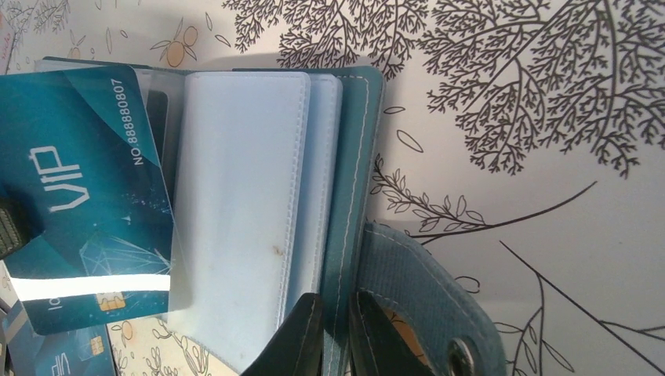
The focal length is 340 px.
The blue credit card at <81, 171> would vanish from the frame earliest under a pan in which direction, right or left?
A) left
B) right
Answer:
B
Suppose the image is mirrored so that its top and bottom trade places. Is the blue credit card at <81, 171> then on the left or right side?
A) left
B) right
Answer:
A
